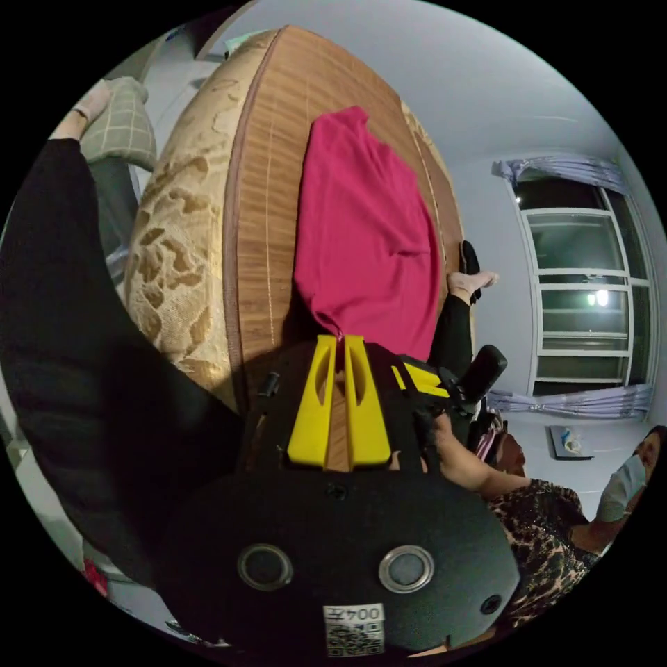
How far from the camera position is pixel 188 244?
0.678 feet

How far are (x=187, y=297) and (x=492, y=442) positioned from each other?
1.503 metres

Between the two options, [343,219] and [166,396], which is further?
[343,219]

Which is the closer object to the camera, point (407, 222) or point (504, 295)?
point (407, 222)

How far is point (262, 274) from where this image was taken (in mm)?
279

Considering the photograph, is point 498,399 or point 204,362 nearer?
point 204,362

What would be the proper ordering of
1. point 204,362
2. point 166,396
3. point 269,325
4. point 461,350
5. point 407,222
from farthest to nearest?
point 461,350
point 407,222
point 269,325
point 204,362
point 166,396

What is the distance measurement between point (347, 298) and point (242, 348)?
248mm

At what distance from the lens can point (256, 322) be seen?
27.6cm

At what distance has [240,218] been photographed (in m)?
0.242

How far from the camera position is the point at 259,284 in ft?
0.906

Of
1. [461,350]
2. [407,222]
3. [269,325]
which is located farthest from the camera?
[461,350]

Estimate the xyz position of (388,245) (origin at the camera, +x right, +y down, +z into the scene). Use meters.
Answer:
(0.156, -0.282, 0.537)

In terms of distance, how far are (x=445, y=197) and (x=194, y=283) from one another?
1972 millimetres

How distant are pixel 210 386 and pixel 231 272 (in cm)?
16.3

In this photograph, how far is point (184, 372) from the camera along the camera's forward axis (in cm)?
21.6

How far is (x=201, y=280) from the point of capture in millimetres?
222

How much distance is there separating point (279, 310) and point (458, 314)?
3.176ft

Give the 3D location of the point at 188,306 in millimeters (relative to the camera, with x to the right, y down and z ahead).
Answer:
(-197, -44, 216)

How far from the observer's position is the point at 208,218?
0.215 m

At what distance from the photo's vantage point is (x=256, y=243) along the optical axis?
10.49 inches

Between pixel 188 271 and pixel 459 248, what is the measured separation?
2050 millimetres

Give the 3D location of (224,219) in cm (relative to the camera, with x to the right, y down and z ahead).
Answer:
(-16.5, -17.7, 22.8)
